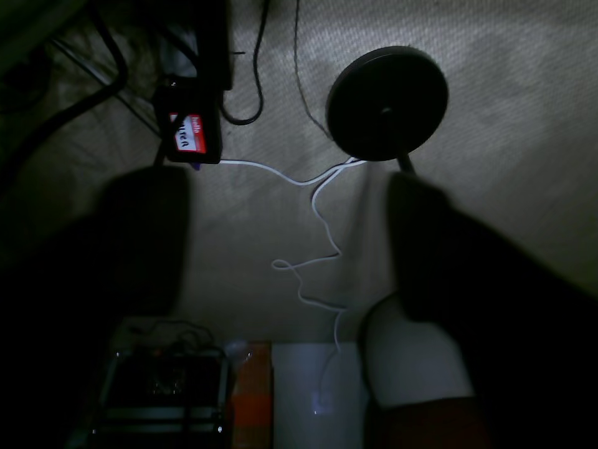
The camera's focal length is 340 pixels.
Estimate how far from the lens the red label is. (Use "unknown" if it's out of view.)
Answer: 58.3 cm.
